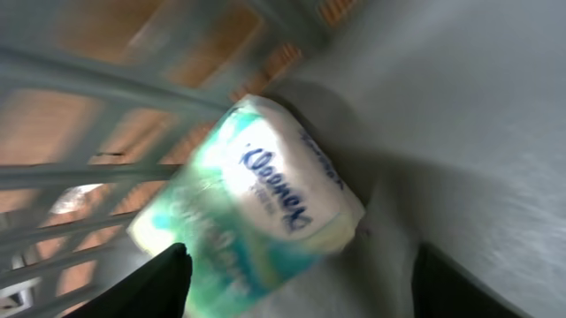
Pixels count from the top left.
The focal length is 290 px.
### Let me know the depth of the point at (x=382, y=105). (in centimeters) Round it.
10 cm

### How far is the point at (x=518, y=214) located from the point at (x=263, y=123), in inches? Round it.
3 in

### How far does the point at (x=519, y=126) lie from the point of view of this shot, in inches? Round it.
3 in

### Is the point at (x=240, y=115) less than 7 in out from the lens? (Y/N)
Y

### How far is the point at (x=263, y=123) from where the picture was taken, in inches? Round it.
3 in

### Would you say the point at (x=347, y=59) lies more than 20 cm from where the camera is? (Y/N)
N

